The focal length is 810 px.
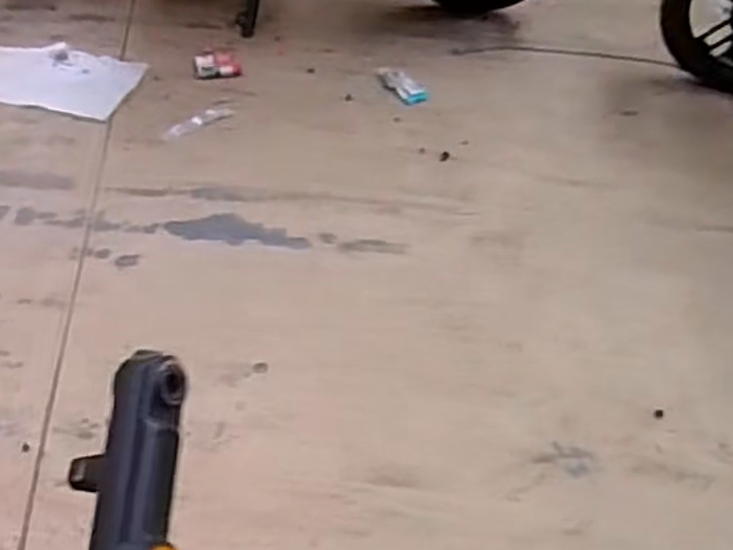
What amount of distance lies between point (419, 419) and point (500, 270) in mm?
307

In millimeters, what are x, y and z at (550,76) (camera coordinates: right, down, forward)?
(372, -406, 1724)

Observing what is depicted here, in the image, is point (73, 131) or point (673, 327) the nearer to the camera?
point (673, 327)

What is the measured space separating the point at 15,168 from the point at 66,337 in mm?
403

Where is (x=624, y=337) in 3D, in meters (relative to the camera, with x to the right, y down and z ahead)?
(0.376, 0.094, 1.225)

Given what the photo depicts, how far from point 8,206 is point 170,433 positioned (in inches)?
42.00

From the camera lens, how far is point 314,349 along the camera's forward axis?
117.4 centimetres

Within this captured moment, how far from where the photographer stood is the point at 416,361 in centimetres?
119.4

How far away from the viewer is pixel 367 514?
0.99 metres

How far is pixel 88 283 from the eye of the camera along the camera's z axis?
1192 mm

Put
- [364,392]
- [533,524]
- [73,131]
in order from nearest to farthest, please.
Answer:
[533,524] < [364,392] < [73,131]

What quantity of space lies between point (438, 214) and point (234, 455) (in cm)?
58.4

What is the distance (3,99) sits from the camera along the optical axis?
1492 millimetres

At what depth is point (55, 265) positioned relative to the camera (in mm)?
1209

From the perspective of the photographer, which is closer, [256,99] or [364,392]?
[364,392]

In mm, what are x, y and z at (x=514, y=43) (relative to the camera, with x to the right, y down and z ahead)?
(317, -504, 1828)

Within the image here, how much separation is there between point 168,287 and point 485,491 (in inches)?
21.60

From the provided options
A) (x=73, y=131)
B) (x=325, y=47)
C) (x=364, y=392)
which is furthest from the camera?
(x=325, y=47)

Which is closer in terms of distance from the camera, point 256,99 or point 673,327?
point 673,327

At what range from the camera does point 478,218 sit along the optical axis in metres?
1.37

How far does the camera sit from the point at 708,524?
1039 millimetres

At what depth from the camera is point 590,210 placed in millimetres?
1362

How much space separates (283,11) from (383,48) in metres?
0.24
